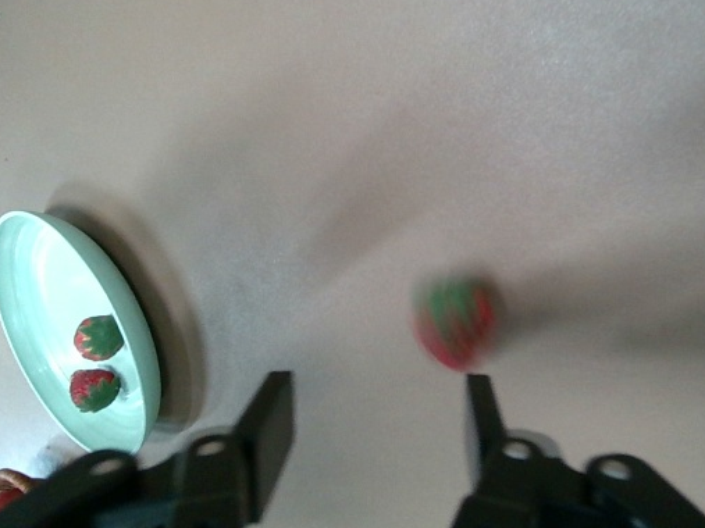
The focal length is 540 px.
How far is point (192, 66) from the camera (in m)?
0.277
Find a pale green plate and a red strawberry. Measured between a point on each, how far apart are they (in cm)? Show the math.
Pale green plate: at (56, 279), depth: about 40.8 cm
Red strawberry: at (93, 388), depth: about 38.6 cm
Difference across the image: about 8.6 cm
Depth difference = 40.8 - 38.6 = 2.2 cm
Total distance = sqrt(difference across the image^2 + depth difference^2) = sqrt(8.6^2 + 2.2^2) = 8.9 cm
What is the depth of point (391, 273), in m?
0.243
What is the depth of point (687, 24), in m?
0.159
